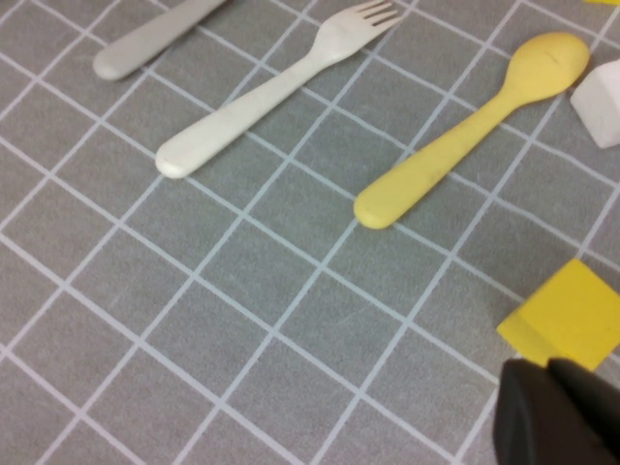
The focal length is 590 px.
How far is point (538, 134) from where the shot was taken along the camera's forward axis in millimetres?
302

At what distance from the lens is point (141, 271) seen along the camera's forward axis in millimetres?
284

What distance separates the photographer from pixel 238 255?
0.285 m

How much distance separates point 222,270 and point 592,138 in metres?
0.197

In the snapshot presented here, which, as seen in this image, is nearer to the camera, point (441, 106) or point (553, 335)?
point (553, 335)

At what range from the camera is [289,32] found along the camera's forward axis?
1.088ft

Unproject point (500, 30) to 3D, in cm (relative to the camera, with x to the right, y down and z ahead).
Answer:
(10.6, -11.9, 32.6)

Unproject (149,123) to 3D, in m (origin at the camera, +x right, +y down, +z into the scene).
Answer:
(-0.084, -0.065, 0.314)

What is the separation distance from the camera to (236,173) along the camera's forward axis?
30.1 centimetres

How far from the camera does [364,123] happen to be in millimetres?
309

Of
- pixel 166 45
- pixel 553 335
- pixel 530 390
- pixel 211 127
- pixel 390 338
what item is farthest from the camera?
pixel 166 45

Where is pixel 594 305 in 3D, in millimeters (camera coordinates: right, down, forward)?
(113, 23, 234)

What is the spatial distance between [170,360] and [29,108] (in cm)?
16.3

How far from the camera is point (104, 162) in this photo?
0.306m

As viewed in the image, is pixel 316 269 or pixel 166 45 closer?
pixel 316 269

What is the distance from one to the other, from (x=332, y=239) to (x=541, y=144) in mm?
117

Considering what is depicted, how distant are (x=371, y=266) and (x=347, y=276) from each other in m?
0.013

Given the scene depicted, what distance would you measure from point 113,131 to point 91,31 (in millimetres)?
69

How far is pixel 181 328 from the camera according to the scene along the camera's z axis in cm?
27.4

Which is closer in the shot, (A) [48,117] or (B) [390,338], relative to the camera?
(B) [390,338]

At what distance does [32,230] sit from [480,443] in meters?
0.233

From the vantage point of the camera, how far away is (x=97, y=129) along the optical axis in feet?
1.029

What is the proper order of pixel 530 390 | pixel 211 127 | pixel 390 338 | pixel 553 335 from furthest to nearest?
1. pixel 211 127
2. pixel 390 338
3. pixel 553 335
4. pixel 530 390
